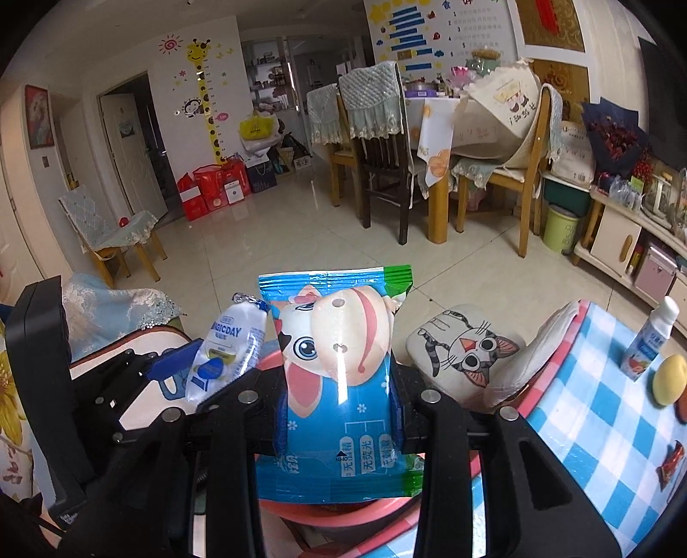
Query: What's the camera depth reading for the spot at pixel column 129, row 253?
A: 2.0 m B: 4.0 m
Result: A: 2.0 m
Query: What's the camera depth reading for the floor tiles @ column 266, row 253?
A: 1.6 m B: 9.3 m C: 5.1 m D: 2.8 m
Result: A: 1.6 m
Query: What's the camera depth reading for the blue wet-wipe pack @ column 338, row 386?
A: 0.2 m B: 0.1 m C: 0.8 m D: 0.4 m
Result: B: 0.1 m
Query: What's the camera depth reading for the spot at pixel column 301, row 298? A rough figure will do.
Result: 0.1 m
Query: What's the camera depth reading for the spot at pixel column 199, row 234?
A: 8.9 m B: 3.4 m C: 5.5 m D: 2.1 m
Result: D: 2.1 m
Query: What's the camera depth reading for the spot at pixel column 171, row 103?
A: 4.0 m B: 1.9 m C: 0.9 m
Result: B: 1.9 m
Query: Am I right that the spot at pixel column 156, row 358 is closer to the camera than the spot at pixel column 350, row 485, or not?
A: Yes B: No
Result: B: No
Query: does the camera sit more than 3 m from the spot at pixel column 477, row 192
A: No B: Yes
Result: A: No
